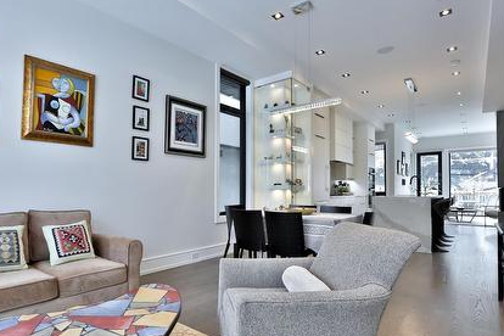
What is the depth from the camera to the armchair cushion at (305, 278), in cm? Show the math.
Edges: (284, 286), (328, 287)
True size across the line of sight ≈ 24.3 cm
Size in pixels = √((328 − 284)² + (287 − 286)²) = 44 px
Focal length ≈ 320 px
Depth = focal length × true size ÷ size in pixels = 320 × 24.3 ÷ 44 = 176.7 cm
